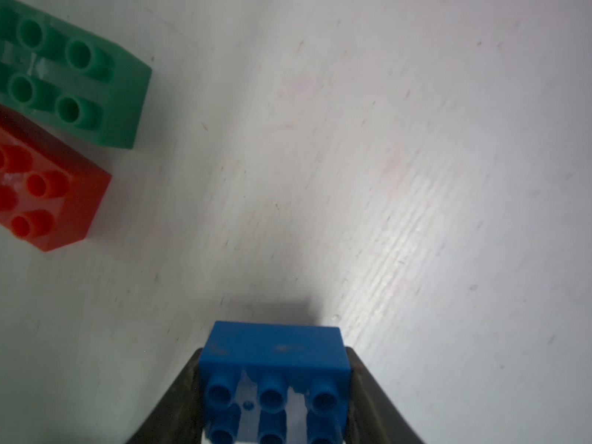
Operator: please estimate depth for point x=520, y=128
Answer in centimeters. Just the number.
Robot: 9.7
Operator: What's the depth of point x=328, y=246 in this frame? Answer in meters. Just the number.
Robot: 0.106
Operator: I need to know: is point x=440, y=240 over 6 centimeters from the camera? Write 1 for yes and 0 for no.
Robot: 1
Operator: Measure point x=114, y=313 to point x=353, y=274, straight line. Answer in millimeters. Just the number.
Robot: 111
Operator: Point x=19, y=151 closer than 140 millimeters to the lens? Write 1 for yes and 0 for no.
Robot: 1
